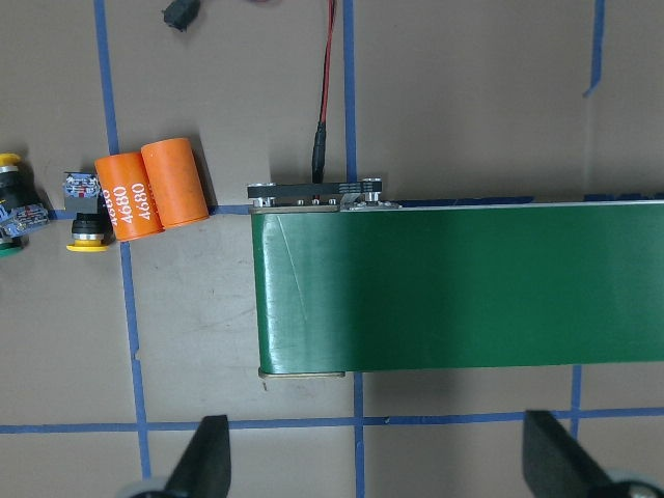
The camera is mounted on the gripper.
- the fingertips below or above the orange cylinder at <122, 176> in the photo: Below.
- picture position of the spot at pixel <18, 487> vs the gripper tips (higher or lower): Lower.
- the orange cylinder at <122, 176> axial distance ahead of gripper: 0.300 meters.
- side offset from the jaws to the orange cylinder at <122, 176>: Left: 0.213 meters.
